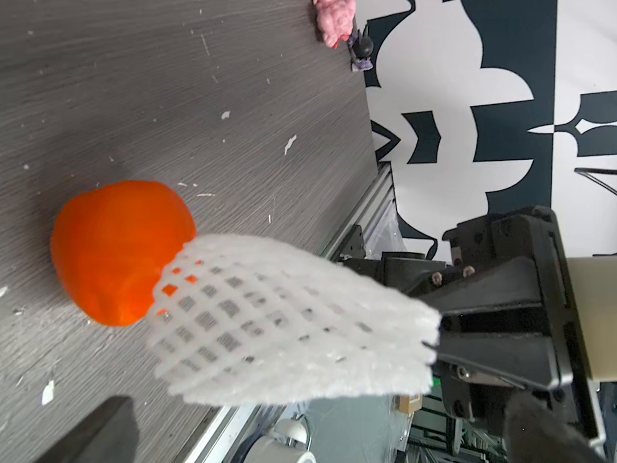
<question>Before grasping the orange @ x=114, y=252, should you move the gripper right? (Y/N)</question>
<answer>N</answer>
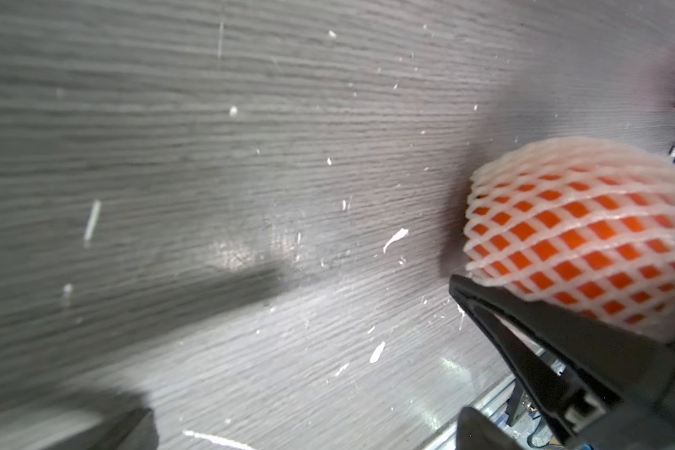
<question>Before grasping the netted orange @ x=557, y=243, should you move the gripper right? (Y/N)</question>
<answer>Y</answer>
